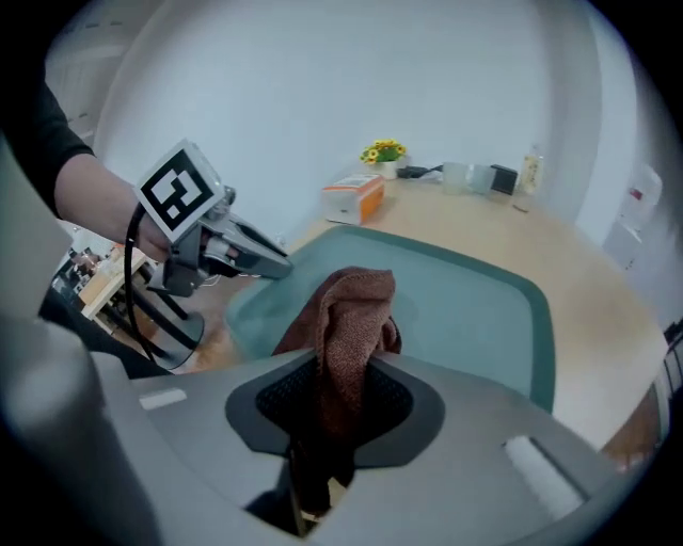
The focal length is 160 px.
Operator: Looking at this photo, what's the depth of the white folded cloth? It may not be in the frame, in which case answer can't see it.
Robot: can't see it
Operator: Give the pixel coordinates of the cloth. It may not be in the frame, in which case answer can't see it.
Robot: (348, 319)
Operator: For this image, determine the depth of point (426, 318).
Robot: 15 centimeters
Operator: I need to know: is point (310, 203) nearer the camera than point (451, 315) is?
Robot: no
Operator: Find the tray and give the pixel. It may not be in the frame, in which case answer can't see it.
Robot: (470, 310)
